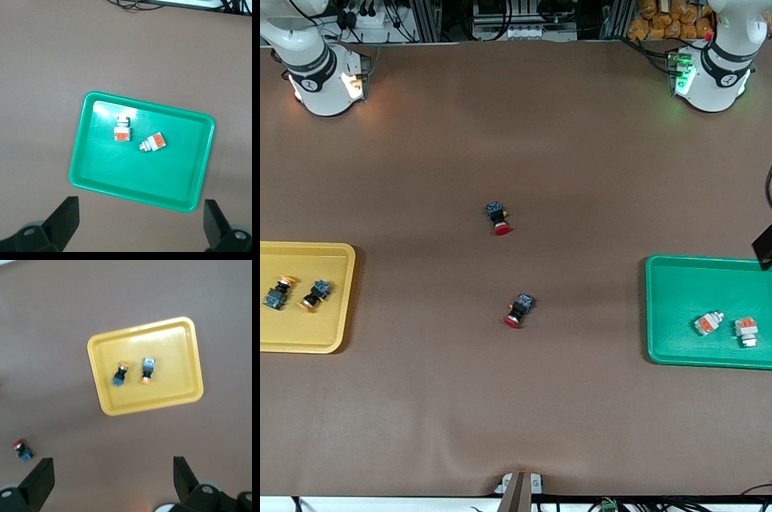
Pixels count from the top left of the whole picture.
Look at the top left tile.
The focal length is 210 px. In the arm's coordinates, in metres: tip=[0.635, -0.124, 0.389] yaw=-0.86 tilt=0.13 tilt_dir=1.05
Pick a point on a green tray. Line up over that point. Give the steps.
Green tray: at (82, 161)
Where the gripper would land: (158, 159)
Offset right in the image ≈ -0.201 m
Offset up in the image ≈ -0.002 m
Image right, in the arm's axes = (cos(yaw), sin(yaw)) = (cos(-0.86), sin(-0.86)) = (0.652, -0.758)
Image up, in the arm's axes = (-sin(yaw), cos(yaw)) = (0.758, 0.652)
Move = offset right × image right + offset up × image up = -0.201 × (0.652, -0.758) + (-0.002) × (0.758, 0.652) = (-0.133, 0.151) m
Goal = tip + move = (0.635, -0.124) + (-0.133, 0.151) = (0.502, 0.027) m
Distance to move = √((-0.133)² + 0.151²) = 0.201 m
Lined up to begin with (within 0.02 m)? 0.201 ≥ 0.02, so no
